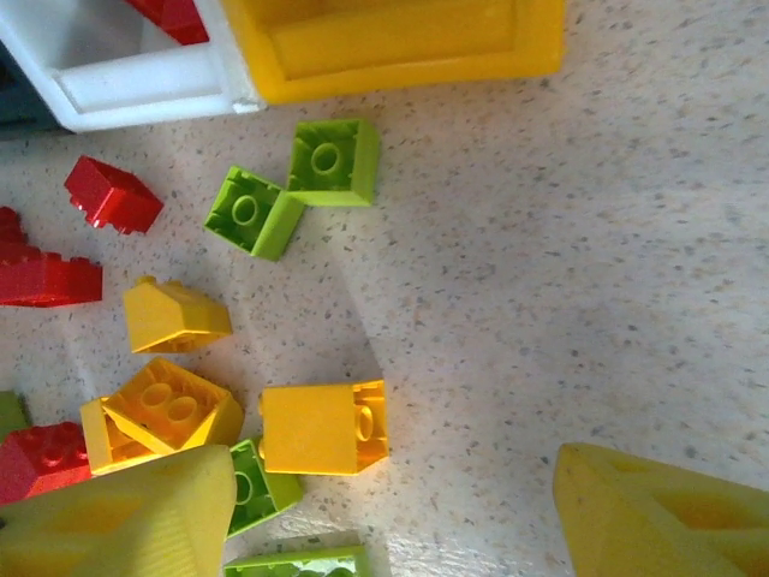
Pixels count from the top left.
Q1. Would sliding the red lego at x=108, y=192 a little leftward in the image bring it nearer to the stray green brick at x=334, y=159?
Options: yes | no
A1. no

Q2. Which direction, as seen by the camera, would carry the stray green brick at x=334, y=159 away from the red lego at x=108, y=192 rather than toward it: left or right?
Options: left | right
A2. right

